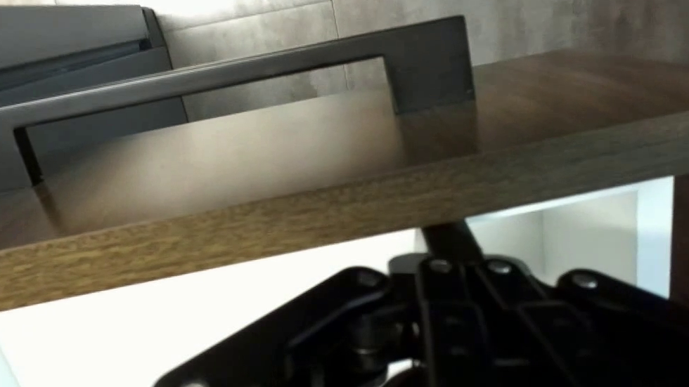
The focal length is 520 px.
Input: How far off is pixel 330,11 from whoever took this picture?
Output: The camera is 90.4 cm from pixel 330,11.
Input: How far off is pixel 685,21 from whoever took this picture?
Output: The camera is 95.9 cm from pixel 685,21.
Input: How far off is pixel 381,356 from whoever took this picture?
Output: The camera is 12.5 cm from pixel 381,356.
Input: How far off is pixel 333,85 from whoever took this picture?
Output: The camera is 94.8 cm from pixel 333,85.
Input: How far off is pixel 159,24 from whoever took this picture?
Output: The camera is 89.2 cm from pixel 159,24.
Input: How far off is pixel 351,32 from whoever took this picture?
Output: The camera is 91.9 cm from pixel 351,32.
